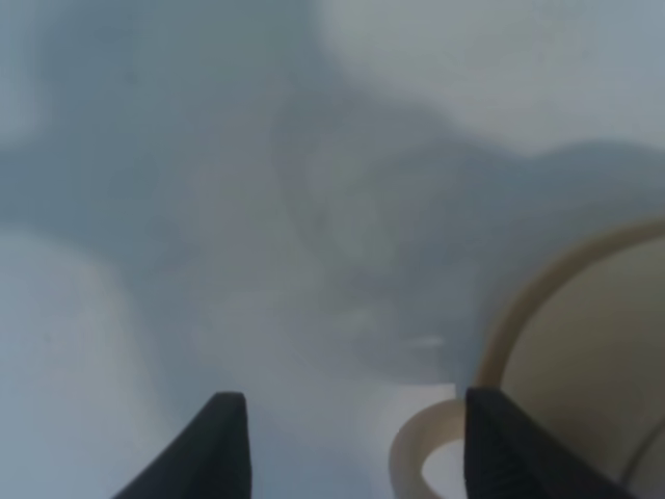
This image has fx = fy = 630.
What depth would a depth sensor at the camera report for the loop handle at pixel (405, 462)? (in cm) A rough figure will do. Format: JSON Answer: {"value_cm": 21}
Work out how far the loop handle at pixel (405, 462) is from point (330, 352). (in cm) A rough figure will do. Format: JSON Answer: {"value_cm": 4}
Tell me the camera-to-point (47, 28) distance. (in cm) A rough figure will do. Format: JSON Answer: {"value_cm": 21}
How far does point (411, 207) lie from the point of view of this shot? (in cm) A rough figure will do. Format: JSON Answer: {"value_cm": 20}
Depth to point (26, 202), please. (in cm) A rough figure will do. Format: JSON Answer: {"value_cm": 22}
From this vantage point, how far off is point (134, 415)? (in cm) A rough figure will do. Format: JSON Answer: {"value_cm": 22}
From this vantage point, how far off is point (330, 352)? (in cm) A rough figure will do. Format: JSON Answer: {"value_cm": 21}
